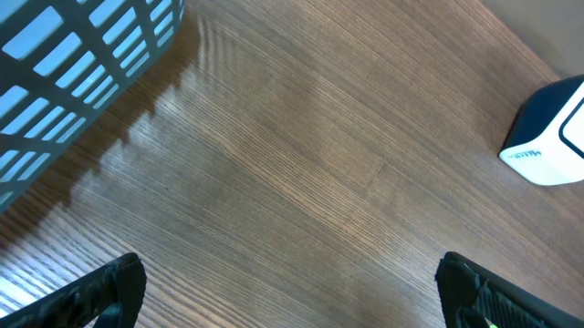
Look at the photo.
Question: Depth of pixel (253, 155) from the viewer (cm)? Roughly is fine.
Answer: 31

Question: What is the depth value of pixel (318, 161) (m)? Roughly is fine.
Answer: 0.33

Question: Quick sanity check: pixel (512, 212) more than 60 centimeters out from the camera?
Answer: Nope.

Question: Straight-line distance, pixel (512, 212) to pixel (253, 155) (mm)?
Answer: 357

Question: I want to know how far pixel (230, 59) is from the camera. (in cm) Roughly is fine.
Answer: 32

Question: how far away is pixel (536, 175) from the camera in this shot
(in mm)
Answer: 387

